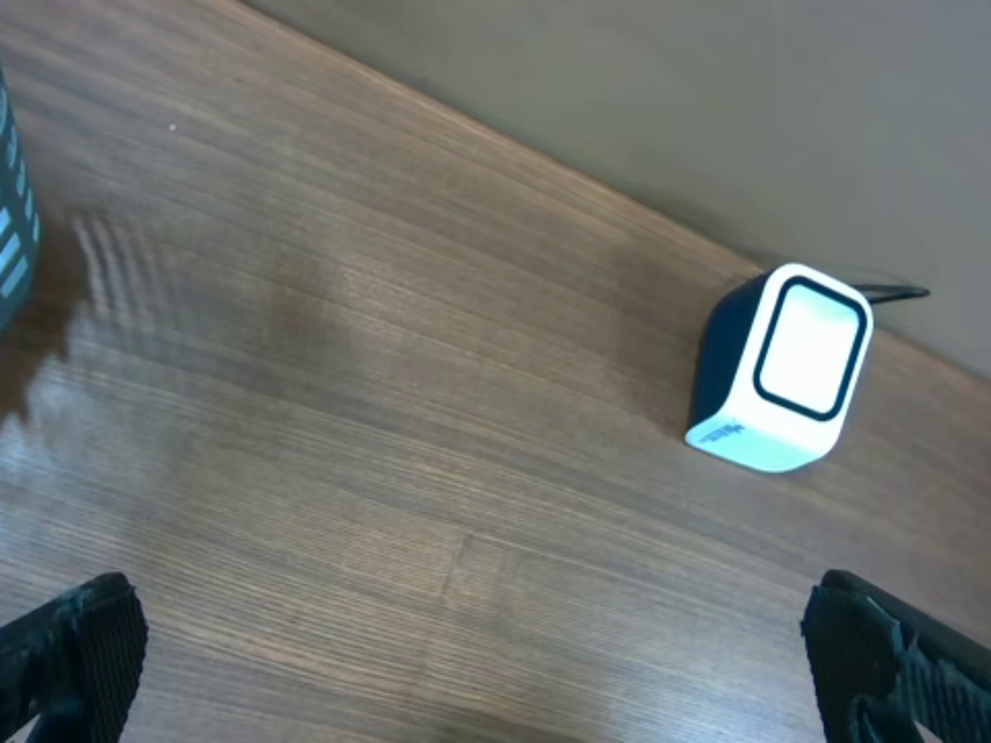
Question: position of the white barcode scanner wrt camera, x forward, y left, z up, units mm?
Answer: (427, -198, 21)

